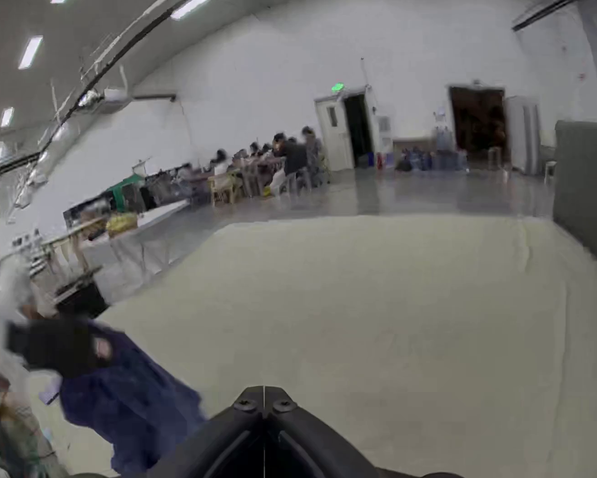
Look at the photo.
Does point (377, 239) appear closer to the camera than point (368, 104) in this picture? True or false?
Answer:
true
Compute the depth of point (268, 52) in camera coordinates.
Answer:
It's about 20.2 ft away.
How far does point (268, 52) sit from point (433, 209)?
Answer:
Around 20.6 ft, point to point.
Range to point (457, 164)?
Answer:
Roughly 16.6 ft.
What's the straight distance from point (173, 304) over to point (368, 104)?
Answer:
I'd say 22.1 ft.
distance camera point (433, 209)
Answer:
I'd say 9.9 ft.
